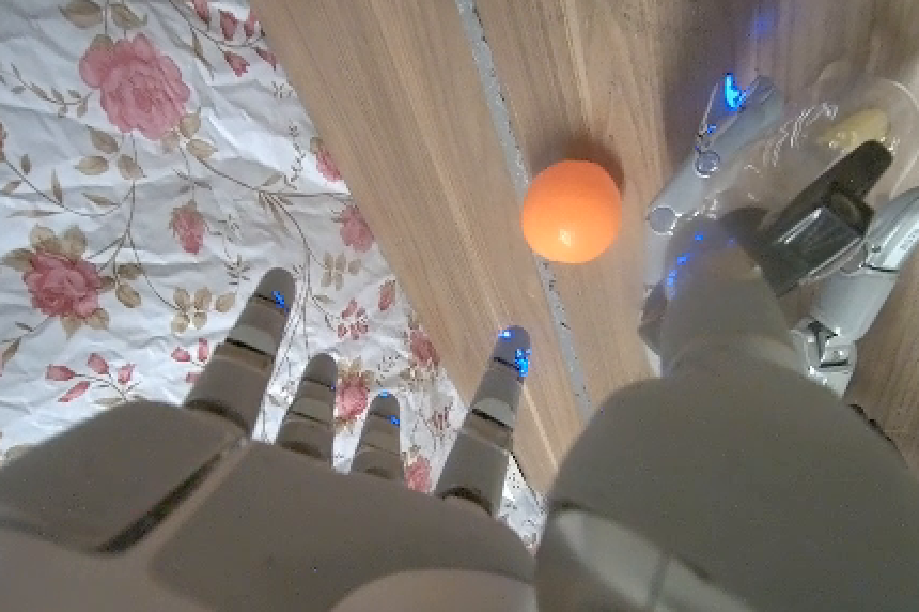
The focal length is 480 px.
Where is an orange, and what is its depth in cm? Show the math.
Location: (571, 210)
Edge pixels: (522, 211), (618, 211)
Span in pixels = 618 - 522 = 96 px
Actual span ≈ 6.9 cm
Distance from the camera = focal length · actual span / span in pixels = 480 · 6.9 / 96 = 34.5 cm
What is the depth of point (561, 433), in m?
0.729
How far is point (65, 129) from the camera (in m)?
0.400
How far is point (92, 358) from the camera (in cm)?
43.5
